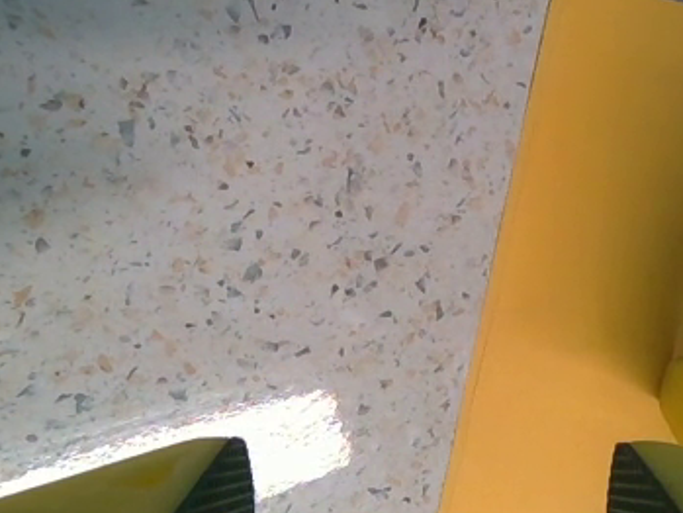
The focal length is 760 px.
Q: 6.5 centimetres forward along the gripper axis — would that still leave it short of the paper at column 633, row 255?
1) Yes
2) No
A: 1) Yes
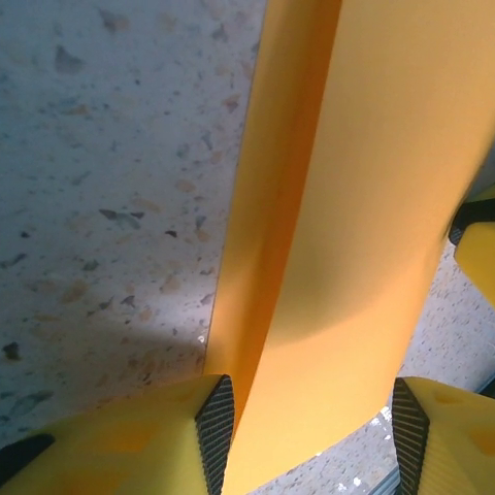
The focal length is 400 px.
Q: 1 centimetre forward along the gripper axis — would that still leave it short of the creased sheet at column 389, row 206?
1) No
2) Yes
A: 2) Yes
